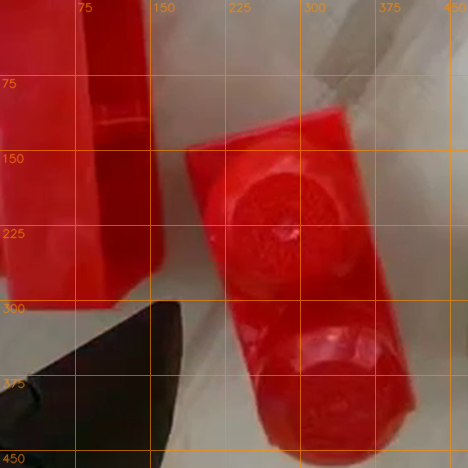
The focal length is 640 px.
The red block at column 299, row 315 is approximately 30mm in width.
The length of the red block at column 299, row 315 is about 61mm.
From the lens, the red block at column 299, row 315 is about 114mm away.
